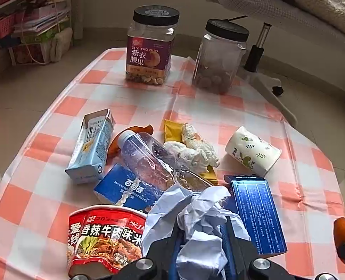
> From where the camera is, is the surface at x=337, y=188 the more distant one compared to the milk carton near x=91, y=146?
Yes.
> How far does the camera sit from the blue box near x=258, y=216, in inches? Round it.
10 inches.
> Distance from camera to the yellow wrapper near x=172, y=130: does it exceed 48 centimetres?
No.
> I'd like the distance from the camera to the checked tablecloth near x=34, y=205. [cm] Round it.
26 centimetres.
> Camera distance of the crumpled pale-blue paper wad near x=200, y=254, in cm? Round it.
8 centimetres.
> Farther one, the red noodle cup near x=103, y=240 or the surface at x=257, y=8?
The surface at x=257, y=8.
